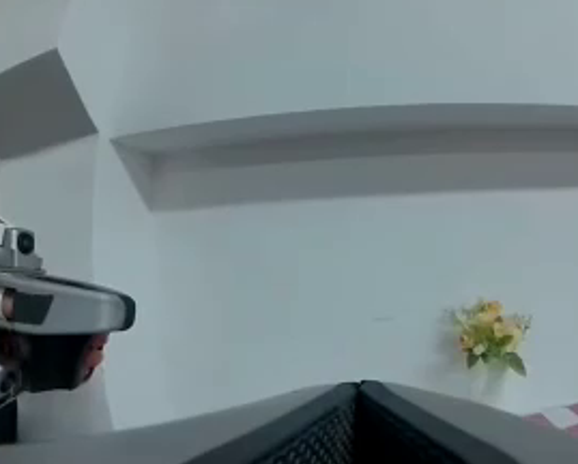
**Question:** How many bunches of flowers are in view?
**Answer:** There is one bunch of flowers.

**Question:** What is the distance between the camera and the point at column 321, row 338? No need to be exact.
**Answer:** 737 mm from the camera.

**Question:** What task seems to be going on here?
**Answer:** It isn't clear, as the gripper isn't holding anything in view and no task is plainly under way.

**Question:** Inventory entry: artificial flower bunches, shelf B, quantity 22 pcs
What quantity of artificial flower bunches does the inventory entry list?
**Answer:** 22 pcs

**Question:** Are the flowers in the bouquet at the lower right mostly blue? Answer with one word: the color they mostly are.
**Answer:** Yellow

